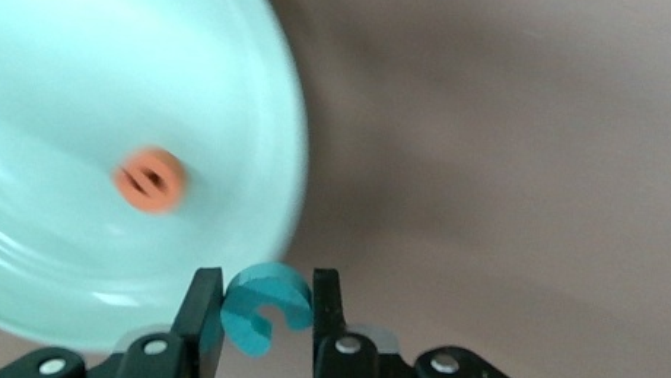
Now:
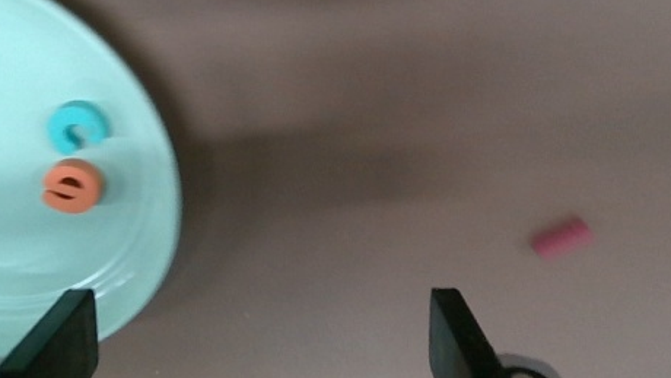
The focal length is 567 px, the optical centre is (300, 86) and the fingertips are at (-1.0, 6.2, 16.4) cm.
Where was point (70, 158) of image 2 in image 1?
[168, 152]
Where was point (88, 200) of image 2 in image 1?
[158, 204]
